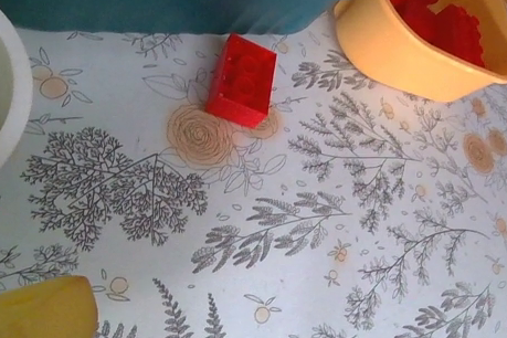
Query: Were the orange tray at pixel 404,37 exchanged with an item placed at the very middle of the picture, in which direction, left or right, would the orange tray at pixel 404,37 be carried?
(A) right (B) left
Result: B
Query: If the camera swivels sideways, in which direction, right or left, does the orange tray at pixel 404,37 get centred before it is lost?
(A) left (B) right
Result: B
